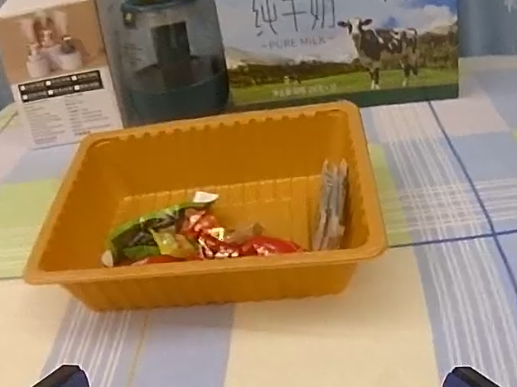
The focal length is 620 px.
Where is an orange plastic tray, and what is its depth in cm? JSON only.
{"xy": [260, 160], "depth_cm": 59.9}
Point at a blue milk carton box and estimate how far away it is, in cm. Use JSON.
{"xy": [325, 11], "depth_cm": 66.8}
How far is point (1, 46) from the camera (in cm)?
69.1
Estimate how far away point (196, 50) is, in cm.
70.7
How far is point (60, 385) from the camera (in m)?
0.111
